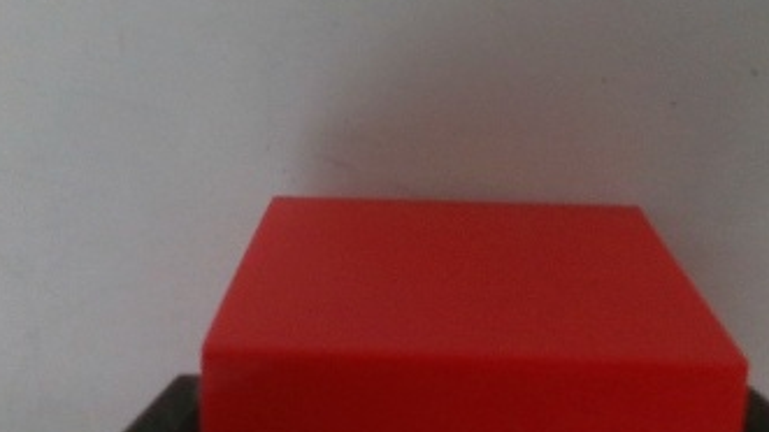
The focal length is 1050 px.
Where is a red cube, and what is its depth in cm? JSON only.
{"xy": [477, 368], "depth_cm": 9.5}
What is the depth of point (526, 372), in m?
0.095
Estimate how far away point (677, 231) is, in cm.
13.2
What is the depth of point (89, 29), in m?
0.138
